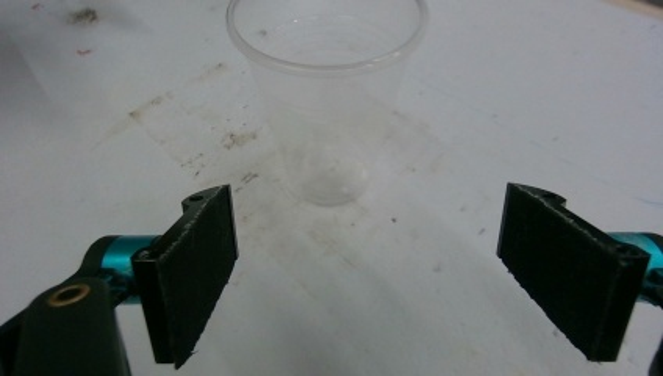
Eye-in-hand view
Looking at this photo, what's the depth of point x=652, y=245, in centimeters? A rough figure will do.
Somewhere near 7 centimeters.

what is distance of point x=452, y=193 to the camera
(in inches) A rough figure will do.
I'd estimate 7 inches.

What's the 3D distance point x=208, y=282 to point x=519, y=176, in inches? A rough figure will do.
Just about 7 inches.

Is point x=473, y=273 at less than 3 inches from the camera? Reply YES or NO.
NO

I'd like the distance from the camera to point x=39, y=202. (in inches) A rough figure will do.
Close to 7 inches.

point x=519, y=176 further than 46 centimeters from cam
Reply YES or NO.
NO

